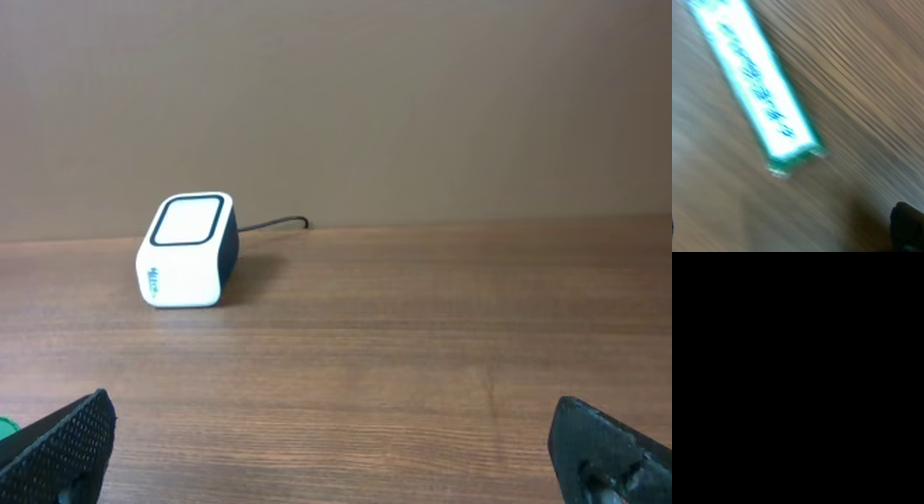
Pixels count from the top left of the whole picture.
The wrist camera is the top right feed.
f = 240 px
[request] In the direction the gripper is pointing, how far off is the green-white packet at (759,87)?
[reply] 2.0 inches
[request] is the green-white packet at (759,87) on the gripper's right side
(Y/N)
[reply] N
